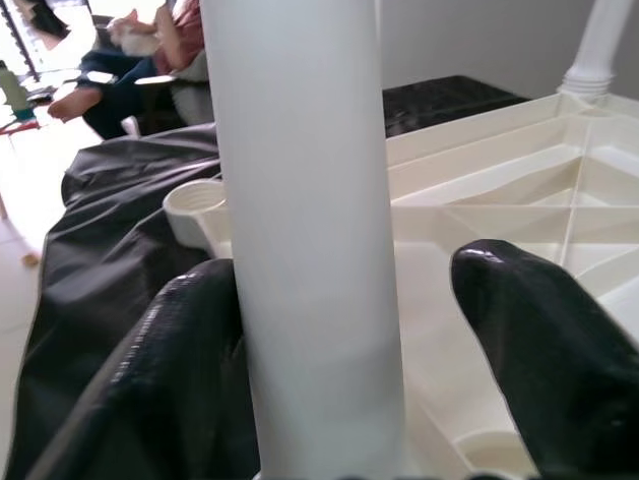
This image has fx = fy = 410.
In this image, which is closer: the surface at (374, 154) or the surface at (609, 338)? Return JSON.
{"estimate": "surface at (609, 338)"}
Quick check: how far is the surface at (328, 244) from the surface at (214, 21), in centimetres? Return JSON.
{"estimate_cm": 4.8}
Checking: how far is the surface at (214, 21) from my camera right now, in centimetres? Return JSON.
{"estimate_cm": 7.8}
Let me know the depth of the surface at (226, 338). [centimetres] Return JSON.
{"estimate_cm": 8.2}
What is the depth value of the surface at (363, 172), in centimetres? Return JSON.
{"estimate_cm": 8.0}
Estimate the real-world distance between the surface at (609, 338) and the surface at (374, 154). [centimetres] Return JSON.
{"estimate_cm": 4.9}
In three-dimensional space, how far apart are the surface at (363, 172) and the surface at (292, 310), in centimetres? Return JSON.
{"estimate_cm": 3.0}
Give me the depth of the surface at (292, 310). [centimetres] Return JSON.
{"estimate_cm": 8.1}
